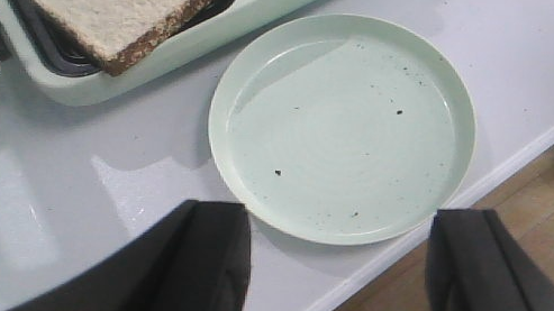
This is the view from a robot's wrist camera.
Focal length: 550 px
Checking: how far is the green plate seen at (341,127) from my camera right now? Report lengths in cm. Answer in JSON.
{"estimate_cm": 39.6}
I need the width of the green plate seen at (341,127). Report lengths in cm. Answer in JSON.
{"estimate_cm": 18.4}
